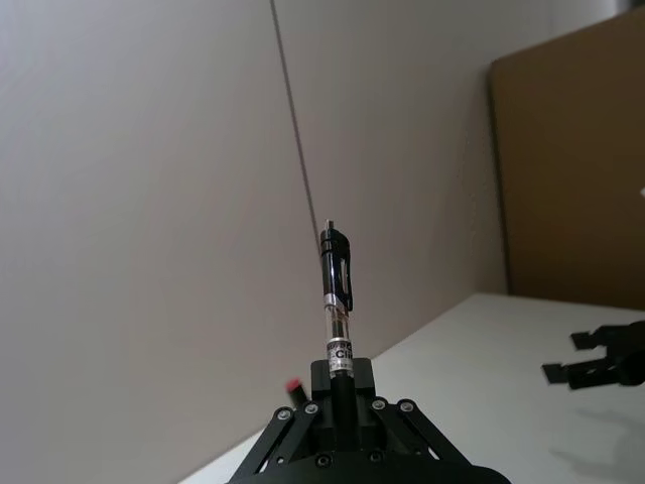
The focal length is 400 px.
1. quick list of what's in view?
pen, black grippers, white table, pale wall, brown panel, red-tipped object
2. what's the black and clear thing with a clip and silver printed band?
It's a click-top pen.
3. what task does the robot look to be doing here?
gripping and holding up a pen
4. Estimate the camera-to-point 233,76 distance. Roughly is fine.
48 centimetres.
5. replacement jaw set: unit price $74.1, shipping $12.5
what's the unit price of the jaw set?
$74.1
